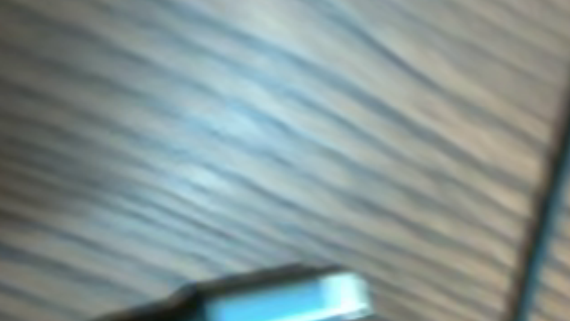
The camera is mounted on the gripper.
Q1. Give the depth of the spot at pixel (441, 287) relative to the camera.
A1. 12 centimetres

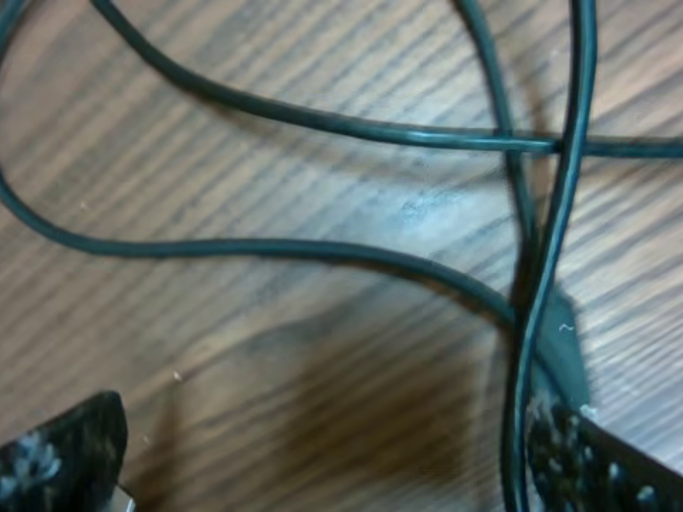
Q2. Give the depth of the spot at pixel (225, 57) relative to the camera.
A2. 14 centimetres

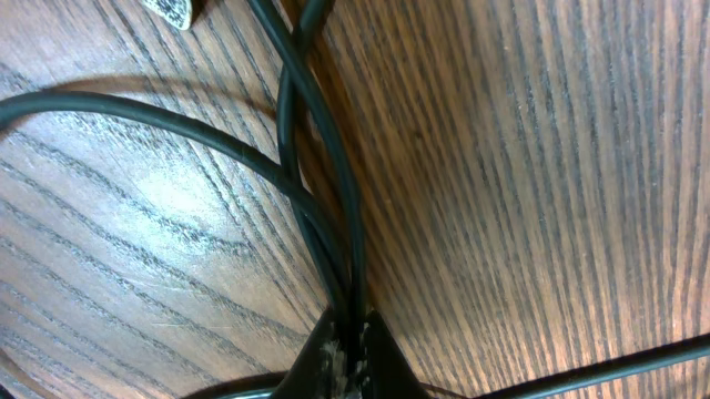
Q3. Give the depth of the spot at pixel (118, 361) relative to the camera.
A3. 10 centimetres

